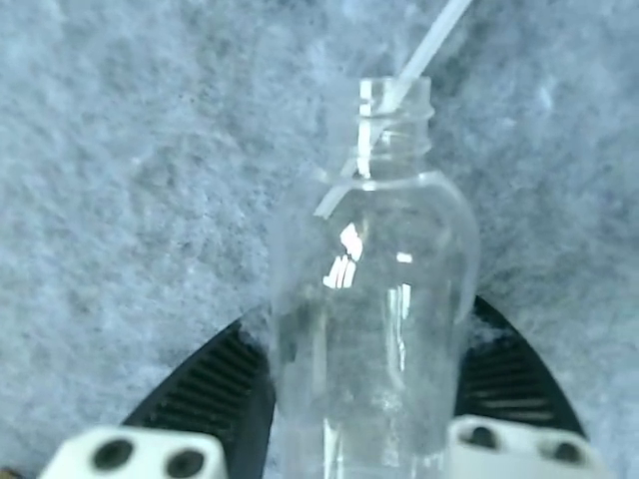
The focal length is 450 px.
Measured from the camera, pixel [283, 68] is 7.7 cm away.
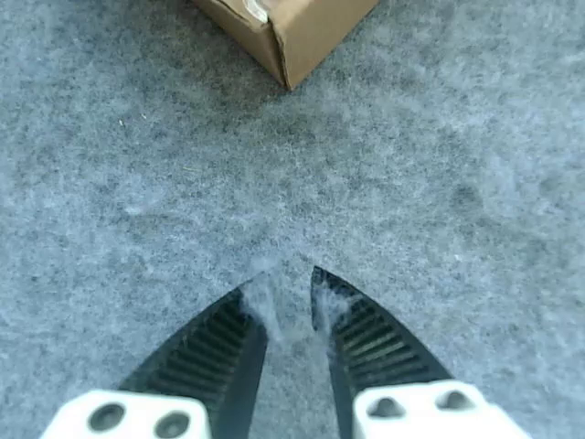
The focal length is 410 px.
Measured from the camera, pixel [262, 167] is 13.9 cm away.
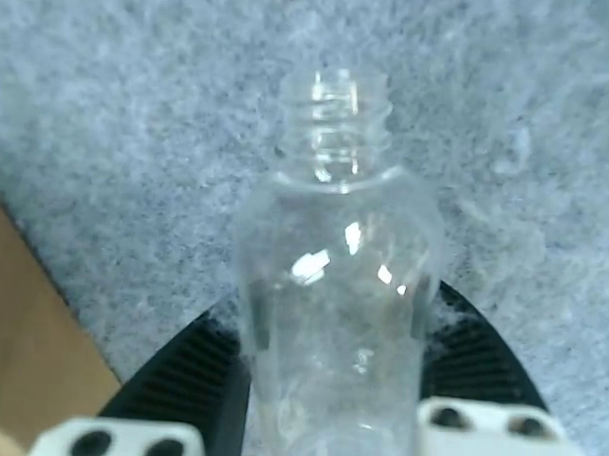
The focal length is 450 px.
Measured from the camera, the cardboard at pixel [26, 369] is 9.5 cm away.
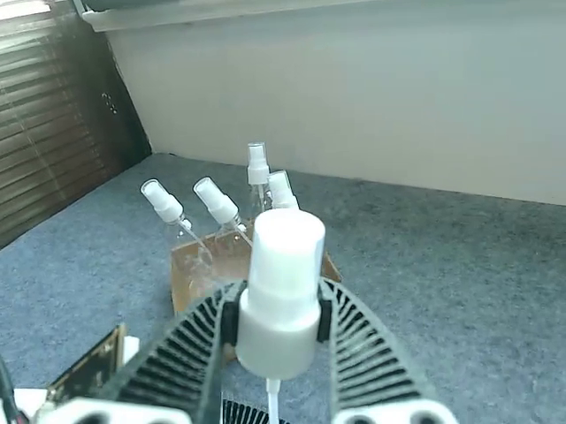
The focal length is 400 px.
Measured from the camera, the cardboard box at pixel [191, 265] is 46.1 cm away.
